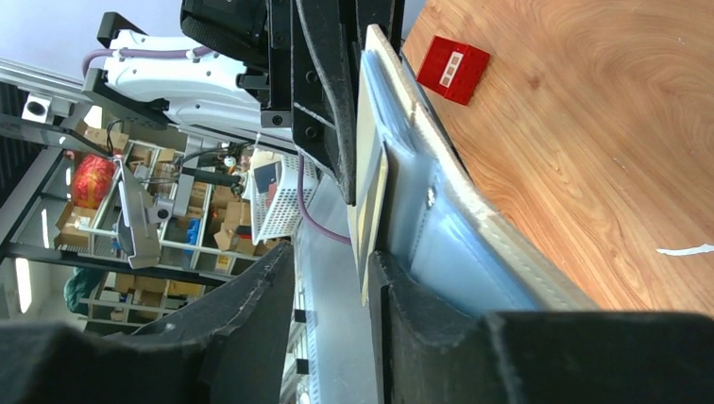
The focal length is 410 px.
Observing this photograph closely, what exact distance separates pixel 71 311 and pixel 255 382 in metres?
5.309

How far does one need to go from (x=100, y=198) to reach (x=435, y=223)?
15.664ft

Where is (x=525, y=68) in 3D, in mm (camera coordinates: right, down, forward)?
(170, -135, 412)

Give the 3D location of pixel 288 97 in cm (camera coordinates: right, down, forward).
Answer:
(-3.9, -5.9, 23.0)

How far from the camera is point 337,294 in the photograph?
0.729m

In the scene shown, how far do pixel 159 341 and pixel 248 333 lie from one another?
25 millimetres

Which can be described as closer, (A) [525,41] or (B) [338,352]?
(A) [525,41]

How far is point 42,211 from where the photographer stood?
4060 millimetres

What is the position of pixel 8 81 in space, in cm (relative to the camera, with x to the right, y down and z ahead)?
(-63.4, -21.9, 71.5)

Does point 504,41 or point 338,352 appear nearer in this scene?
point 504,41

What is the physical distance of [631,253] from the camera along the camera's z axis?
27.8cm

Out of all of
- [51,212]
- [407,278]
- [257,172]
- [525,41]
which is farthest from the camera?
[51,212]

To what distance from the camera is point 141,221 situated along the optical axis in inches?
30.46

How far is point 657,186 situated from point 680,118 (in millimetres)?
46

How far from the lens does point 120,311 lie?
4.360 metres

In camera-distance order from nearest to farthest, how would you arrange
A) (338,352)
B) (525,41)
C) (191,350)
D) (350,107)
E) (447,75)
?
(191,350) → (350,107) → (525,41) → (447,75) → (338,352)

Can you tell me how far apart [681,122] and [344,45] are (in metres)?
0.234

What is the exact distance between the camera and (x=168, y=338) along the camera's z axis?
0.066m

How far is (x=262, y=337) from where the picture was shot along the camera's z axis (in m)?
0.099

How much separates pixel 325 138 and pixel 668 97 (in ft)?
0.788

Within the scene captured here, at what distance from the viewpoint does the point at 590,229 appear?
309 millimetres

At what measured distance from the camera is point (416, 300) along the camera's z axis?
3.62 inches

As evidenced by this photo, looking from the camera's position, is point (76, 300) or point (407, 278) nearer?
point (407, 278)
